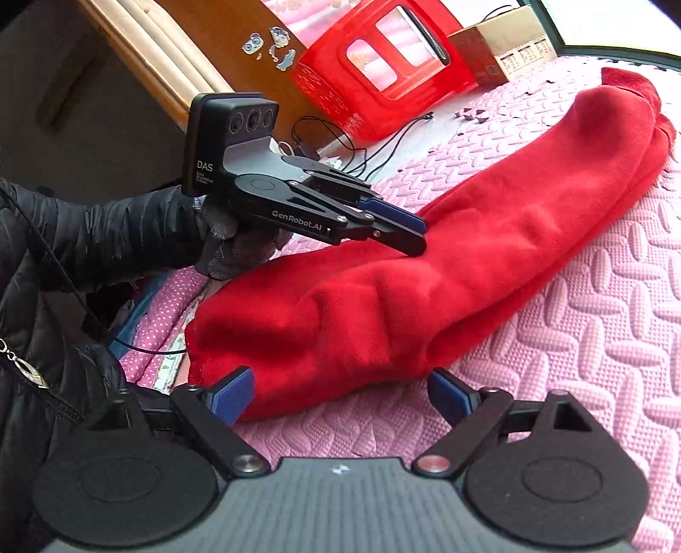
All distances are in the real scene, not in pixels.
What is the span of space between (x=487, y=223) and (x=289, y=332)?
16.0 cm

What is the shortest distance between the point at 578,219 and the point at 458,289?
0.283ft

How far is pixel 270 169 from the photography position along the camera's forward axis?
24.0 cm

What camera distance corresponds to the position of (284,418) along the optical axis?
0.728ft

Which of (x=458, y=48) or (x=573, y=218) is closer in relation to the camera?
(x=573, y=218)

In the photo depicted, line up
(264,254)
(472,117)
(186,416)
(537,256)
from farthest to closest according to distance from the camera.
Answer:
1. (472,117)
2. (264,254)
3. (537,256)
4. (186,416)

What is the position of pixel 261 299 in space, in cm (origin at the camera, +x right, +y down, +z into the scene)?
(-5.7, 0.4, 22.6)

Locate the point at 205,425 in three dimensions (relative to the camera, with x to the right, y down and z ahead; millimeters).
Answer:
(-33, 32, 68)

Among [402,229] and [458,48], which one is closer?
[402,229]

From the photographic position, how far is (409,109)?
619 millimetres

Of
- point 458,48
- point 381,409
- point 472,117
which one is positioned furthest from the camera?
point 458,48

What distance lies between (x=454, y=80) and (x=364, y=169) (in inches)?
13.74

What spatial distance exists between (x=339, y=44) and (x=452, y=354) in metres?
0.665

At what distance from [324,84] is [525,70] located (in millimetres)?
433

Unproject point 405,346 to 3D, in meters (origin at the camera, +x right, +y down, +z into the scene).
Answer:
(0.033, 0.026, 0.157)

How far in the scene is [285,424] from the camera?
8.57 inches

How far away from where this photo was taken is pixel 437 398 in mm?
121

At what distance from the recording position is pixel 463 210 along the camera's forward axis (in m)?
0.242

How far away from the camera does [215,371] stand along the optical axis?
0.733 ft

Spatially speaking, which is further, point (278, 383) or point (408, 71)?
point (408, 71)

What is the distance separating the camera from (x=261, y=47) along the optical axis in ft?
2.658

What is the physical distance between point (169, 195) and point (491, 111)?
18.46 inches

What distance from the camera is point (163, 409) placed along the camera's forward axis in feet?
0.255
